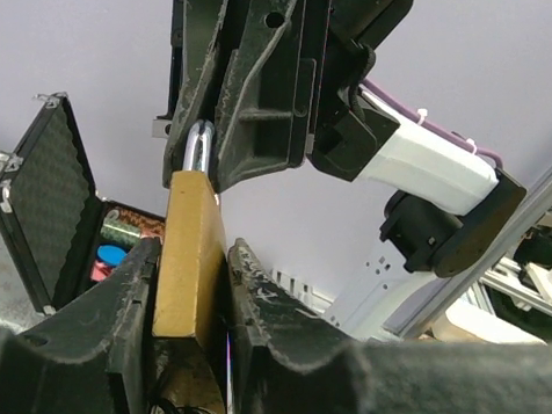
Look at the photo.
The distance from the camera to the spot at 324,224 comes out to 38.4 in.
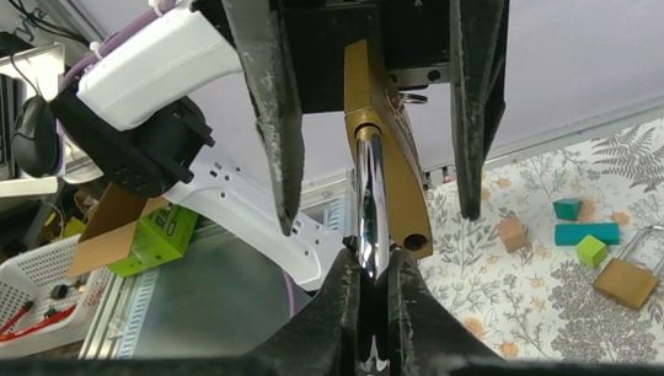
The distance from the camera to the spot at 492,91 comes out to 8.5 in.
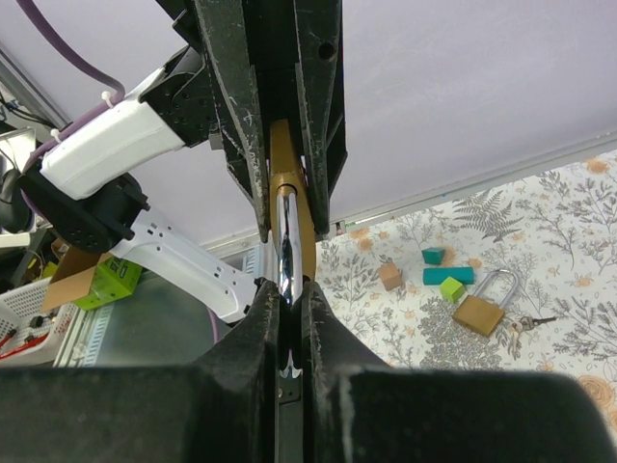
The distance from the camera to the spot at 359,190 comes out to 34.4 in.
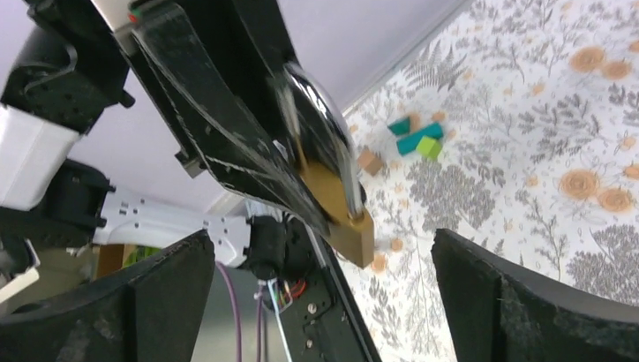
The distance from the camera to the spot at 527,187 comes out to 19.2 in.
